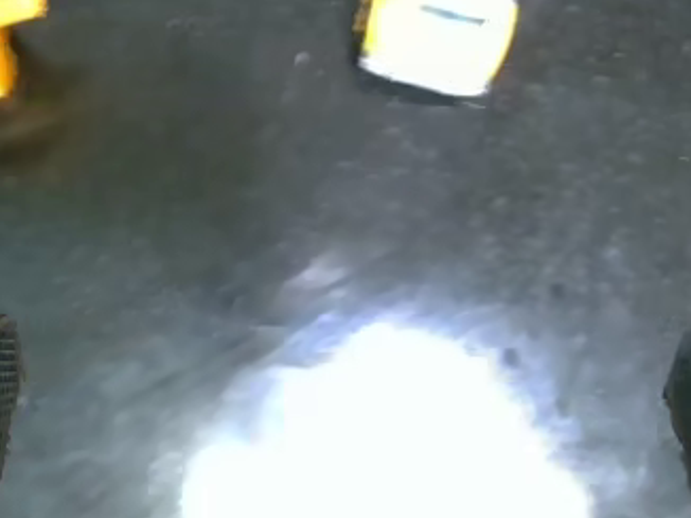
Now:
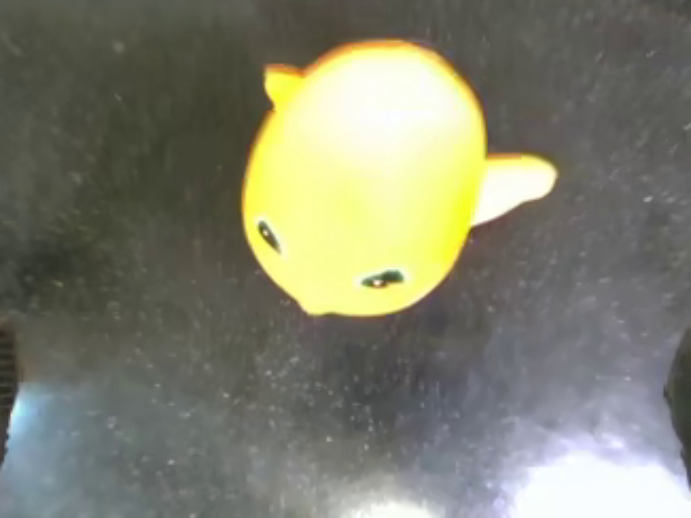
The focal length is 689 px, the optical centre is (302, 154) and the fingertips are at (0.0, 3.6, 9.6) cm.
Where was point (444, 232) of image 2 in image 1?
out of view
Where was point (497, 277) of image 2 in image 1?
[52, 107]
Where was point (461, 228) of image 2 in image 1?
out of view
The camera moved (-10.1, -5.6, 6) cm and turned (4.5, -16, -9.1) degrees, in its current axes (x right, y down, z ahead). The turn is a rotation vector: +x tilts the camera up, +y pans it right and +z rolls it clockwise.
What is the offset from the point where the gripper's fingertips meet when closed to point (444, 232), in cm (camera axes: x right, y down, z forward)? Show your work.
Match in image 1: out of view, so can't triangulate
Depth by eye ≈ 17.2 cm
Right of the camera = (x − centre x) × depth / focal length = (444 − 302) × 17.2 / 689 = 3.5 cm
Down from the camera = (y − centre y) × depth / focal length = (232 − 154) × 17.2 / 689 = 1.9 cm
Offset = (right, down, depth) − fingertips = (3.5, 1.9, 17.2) − (0.0, 3.6, 9.6) = (3.5, -1.7, 7.6) cm
Is that point where the fingertips would close? no
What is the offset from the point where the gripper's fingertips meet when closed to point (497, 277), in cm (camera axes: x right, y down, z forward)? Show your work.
Match in image 1: (52, 107)
Lens distortion: small
With the camera's turn undone = (52, 107) rotated by (-4.5, 16, 9.1) degrees = (260, 141)
Shift in x = 260 − 497 = -237 px
Pixels from centre = 260 − 302 = -42 px
Depth = (focal length × move right − pixels from centre × move ahead) / shift = (689 × (-10.1) − (-42) × 6) / (-237) = (-6958.9 − (-252)) / (-237) = -6706.9 / (-237) = 28.3 cm
Right of the camera = (x − centre x) × depth / focal length = (497 − 302) × 28.3 / 689 = 8.0 cm
Down from the camera = (y − centre y) × depth / focal length = (277 − 154) × 28.3 / 689 = 5.1 cm
Offset = (right, down, depth) − fingertips = (8.0, 5.1, 28.3) − (0.0, 3.6, 9.6) = (8.0, 1.5, 18.7) cm
Is that point where the fingertips would close? no
